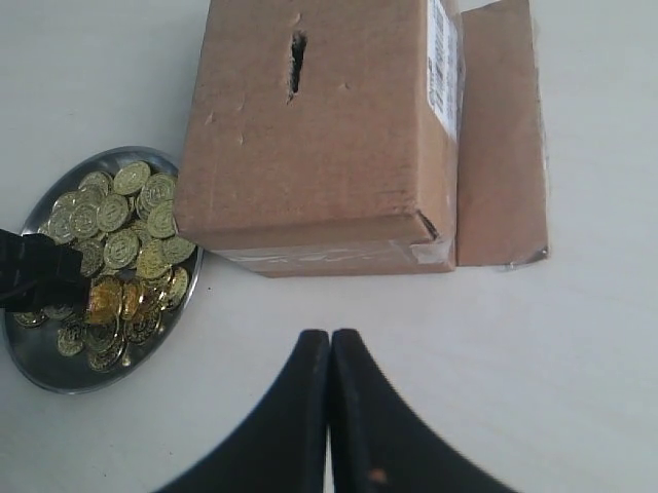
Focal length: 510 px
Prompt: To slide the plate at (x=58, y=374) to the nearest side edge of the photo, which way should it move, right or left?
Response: Left.

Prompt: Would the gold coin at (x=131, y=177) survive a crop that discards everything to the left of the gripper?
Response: No.

